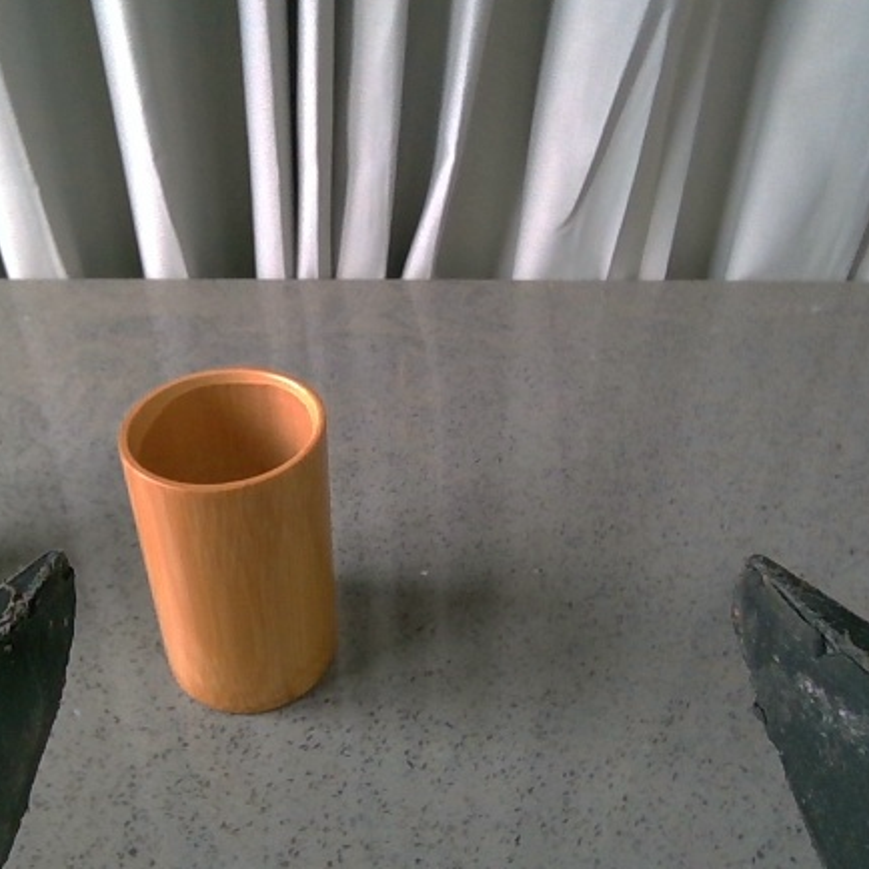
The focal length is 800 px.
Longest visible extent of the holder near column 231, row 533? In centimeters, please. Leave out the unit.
14.8
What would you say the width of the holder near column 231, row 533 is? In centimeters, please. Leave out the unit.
7.5
